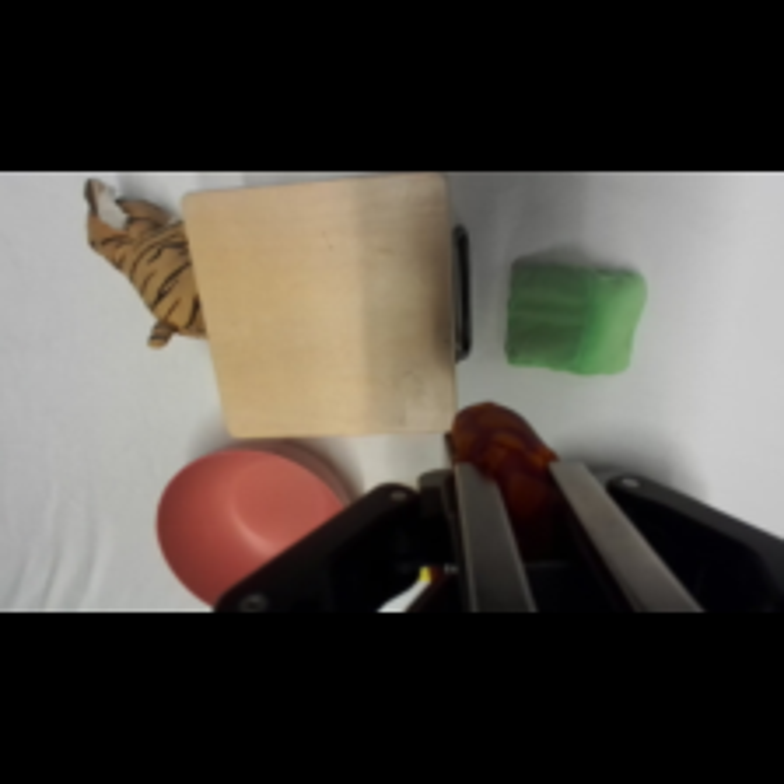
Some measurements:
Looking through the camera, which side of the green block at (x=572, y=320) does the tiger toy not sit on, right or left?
right
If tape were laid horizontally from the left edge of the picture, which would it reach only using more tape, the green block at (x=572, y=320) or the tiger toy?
the green block
